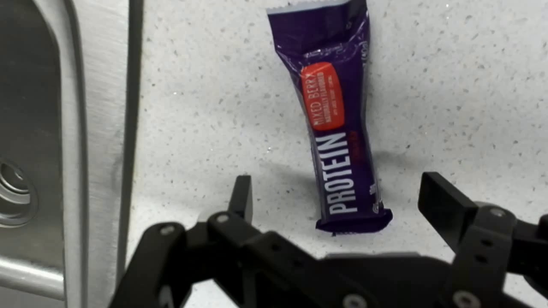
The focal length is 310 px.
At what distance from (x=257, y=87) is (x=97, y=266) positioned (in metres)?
0.19

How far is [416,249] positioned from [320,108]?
13.8 centimetres

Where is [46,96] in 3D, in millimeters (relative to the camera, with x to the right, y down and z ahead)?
(-243, -56, 329)

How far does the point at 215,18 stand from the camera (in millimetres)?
167

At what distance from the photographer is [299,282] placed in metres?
0.08

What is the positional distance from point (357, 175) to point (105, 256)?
0.660 feet

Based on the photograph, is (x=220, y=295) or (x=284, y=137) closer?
(x=284, y=137)

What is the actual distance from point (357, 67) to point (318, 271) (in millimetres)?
111

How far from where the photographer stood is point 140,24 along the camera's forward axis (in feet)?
0.56

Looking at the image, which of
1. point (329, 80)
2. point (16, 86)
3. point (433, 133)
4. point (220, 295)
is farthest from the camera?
point (16, 86)

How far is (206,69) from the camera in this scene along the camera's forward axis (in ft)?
0.59

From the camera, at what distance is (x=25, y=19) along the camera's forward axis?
0.966 feet

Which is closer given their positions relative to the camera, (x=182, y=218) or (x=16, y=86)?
(x=182, y=218)

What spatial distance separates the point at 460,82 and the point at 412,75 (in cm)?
2.7

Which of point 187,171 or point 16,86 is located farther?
point 16,86

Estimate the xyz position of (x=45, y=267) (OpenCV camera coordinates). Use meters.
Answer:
(-0.318, 0.161, 0.430)

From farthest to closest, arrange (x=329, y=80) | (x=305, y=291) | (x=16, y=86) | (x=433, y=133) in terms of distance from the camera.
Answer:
(x=16, y=86) → (x=433, y=133) → (x=329, y=80) → (x=305, y=291)

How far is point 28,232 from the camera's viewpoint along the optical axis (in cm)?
41.8

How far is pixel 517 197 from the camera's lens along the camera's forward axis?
0.668ft

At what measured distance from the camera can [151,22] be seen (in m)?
0.17

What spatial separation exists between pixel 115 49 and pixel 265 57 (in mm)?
84

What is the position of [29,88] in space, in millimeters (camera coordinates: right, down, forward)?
(-258, -65, 327)

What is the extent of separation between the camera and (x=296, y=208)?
0.718ft
